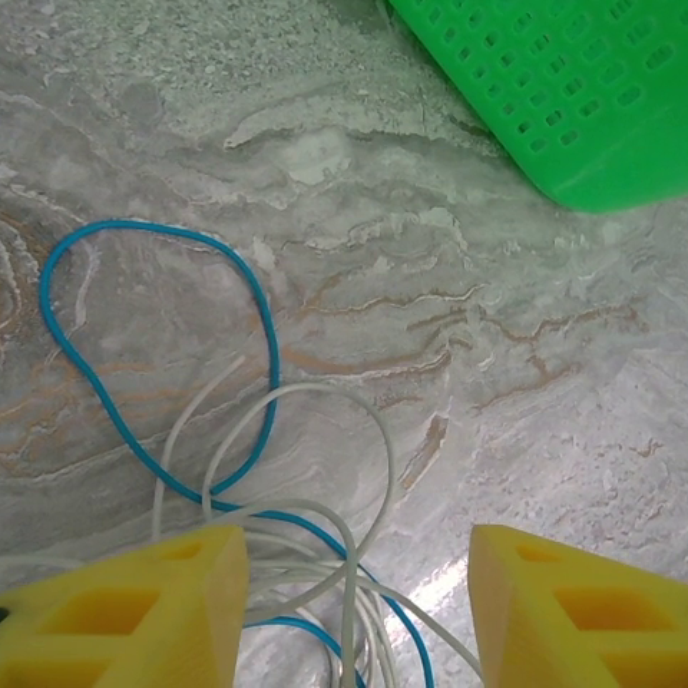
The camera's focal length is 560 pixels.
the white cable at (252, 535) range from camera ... 137 mm
